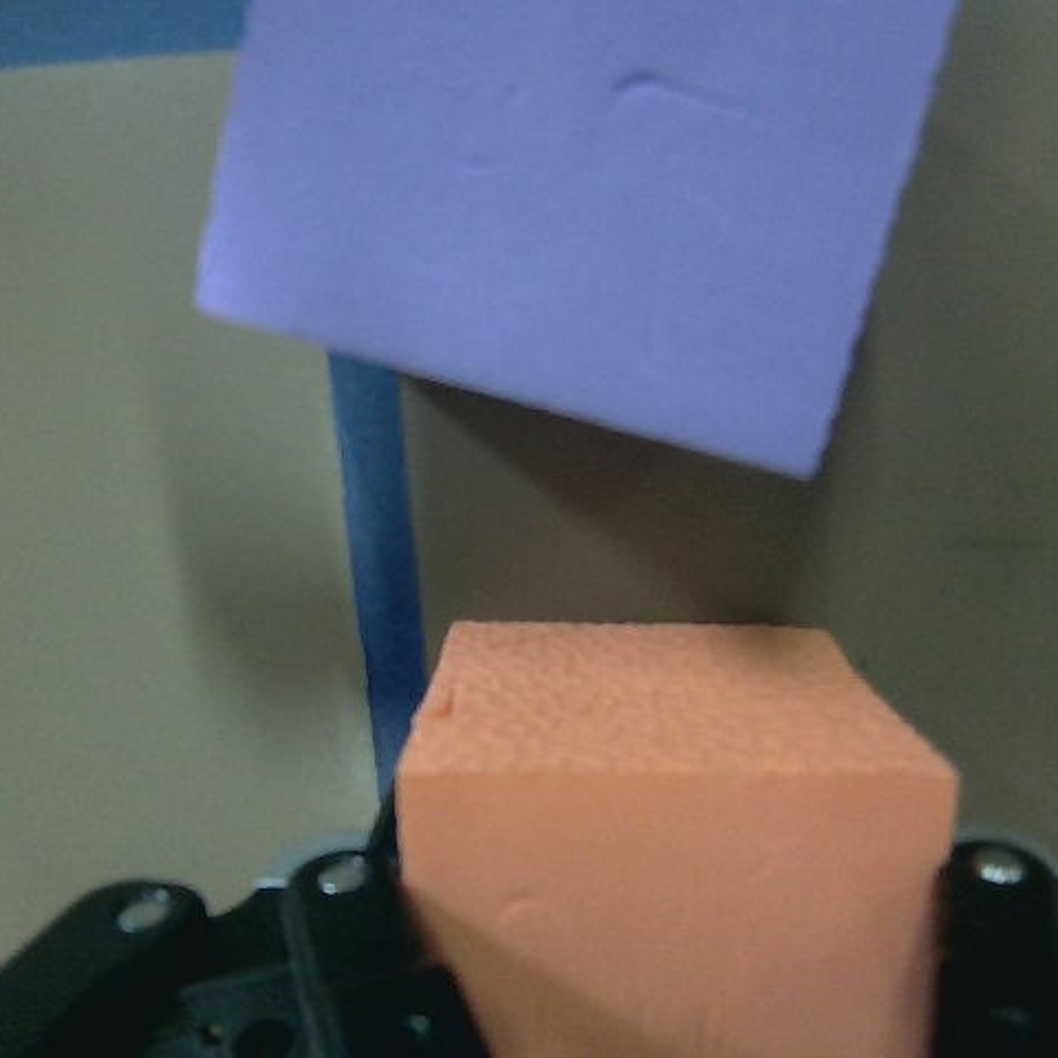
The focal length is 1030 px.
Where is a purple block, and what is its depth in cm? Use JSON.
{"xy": [571, 210], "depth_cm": 9.2}
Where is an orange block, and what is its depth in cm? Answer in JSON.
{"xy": [671, 838], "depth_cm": 10.4}
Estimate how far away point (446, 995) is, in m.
0.087
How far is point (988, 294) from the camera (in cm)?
15.7
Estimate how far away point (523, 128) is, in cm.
9.1
